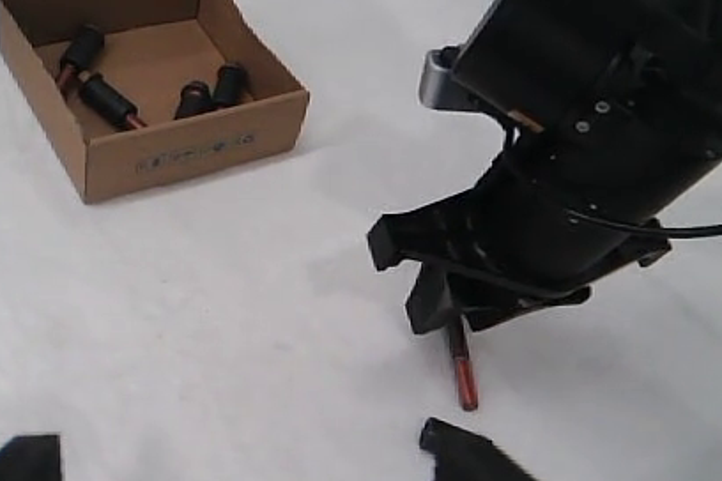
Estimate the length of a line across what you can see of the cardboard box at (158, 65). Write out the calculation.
True span ≈ 15.6 cm
Endpoints: (26, 99), (258, 41)
Span in pixels = √((258 - 26)² + (99 - 41)²) = 239 px
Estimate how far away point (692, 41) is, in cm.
29.9
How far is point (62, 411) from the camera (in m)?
0.442
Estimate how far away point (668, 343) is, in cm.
53.6
